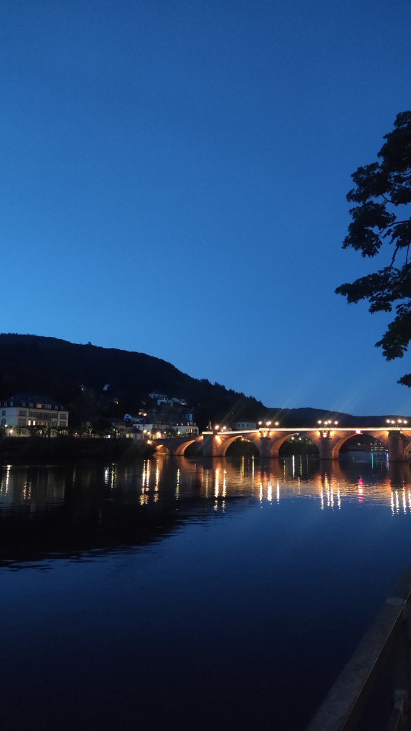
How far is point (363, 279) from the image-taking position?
9312mm

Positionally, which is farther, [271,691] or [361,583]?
[361,583]

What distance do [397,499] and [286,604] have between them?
67.9 feet

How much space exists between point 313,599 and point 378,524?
35.0 feet

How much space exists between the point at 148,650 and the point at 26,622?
261cm

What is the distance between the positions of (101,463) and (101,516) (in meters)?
40.5

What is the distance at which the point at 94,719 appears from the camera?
632 centimetres

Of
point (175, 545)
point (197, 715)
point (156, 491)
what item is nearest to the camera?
point (197, 715)

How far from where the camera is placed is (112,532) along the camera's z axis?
18.3m

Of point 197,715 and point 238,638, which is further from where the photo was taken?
point 238,638

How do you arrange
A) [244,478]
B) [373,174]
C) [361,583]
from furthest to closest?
[244,478], [361,583], [373,174]

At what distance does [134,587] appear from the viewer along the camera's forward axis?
11.6 m

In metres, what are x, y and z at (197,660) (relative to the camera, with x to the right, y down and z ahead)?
(-0.12, 4.61, 7.99)

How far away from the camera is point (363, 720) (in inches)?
246

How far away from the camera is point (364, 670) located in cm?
257

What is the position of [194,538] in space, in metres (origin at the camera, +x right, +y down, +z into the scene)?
(-0.37, 5.89, 17.34)

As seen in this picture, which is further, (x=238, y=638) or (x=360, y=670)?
(x=238, y=638)

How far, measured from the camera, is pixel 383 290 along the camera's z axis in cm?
926

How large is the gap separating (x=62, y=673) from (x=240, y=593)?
15.6 feet

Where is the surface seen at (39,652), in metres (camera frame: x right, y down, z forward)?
(-2.66, 4.60, 8.16)

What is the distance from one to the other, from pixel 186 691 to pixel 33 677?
2.25 m

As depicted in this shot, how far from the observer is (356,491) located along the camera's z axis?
33.4 m

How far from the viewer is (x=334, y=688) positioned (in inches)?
96.4
